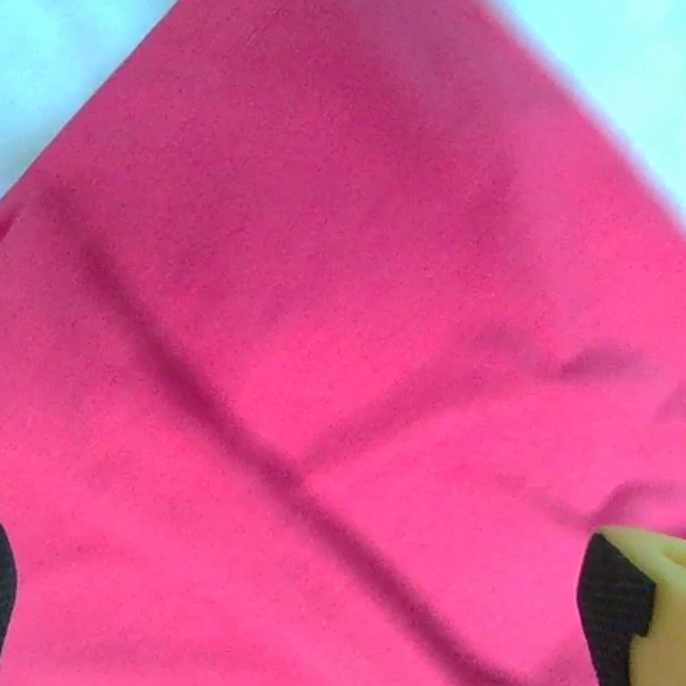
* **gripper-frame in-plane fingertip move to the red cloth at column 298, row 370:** right: 1 mm / down: 24 mm
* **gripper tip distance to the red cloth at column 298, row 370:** 93 mm
